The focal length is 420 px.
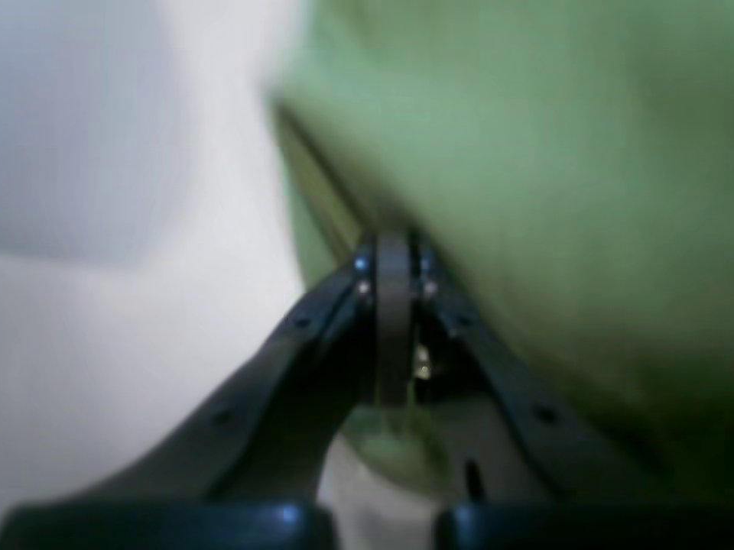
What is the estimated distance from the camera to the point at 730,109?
4.66 inches

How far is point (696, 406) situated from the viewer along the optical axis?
0.108 metres

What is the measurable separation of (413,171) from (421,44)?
0.050 meters

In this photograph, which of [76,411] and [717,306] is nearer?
[717,306]

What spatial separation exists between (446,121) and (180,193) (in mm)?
115

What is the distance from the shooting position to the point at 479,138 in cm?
13.7

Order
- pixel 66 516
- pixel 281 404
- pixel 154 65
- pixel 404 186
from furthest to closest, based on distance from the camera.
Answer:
pixel 154 65, pixel 404 186, pixel 281 404, pixel 66 516

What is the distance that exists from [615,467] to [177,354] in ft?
0.533

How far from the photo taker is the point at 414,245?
10.9 centimetres

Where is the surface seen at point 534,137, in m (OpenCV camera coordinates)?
(0.054, -0.045, 0.132)

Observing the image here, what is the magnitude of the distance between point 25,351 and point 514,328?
8.63 inches

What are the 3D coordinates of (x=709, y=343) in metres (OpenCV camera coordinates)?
(0.094, 0.019, 0.108)

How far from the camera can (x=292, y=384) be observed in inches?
2.78

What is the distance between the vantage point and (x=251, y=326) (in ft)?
0.532

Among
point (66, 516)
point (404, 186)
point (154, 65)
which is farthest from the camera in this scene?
point (154, 65)

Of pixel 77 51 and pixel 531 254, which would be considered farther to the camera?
pixel 77 51

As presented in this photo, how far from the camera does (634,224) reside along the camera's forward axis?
119mm

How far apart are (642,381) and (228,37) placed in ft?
0.676

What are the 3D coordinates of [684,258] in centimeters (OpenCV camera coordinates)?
(9.1, -0.5, 11.3)

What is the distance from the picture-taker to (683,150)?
0.120 m

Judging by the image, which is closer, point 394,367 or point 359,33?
point 394,367

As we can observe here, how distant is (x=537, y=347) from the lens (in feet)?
0.397

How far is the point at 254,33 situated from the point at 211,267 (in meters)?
0.102
